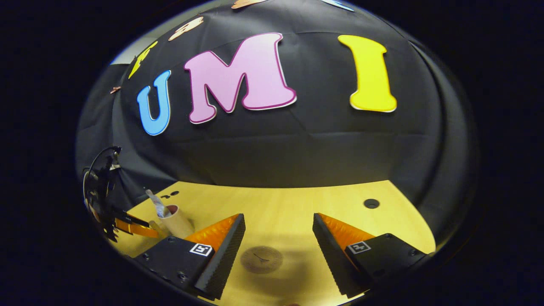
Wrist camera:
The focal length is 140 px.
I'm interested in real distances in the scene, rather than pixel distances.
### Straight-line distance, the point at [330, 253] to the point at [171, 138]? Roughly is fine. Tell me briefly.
Approximately 0.67 m.

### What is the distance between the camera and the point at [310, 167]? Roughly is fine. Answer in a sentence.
The camera is 0.42 m from the point at [310, 167].

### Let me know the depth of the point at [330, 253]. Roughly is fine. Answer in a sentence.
That's 0.08 m.

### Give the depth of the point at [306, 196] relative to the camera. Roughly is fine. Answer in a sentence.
It's 0.42 m away.

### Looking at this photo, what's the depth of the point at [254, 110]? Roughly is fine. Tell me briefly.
0.37 m from the camera.

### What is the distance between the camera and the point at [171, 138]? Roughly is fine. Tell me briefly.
Roughly 0.48 m from the viewpoint.

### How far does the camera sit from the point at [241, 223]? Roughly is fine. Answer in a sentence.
The point at [241, 223] sits about 0.13 m away.

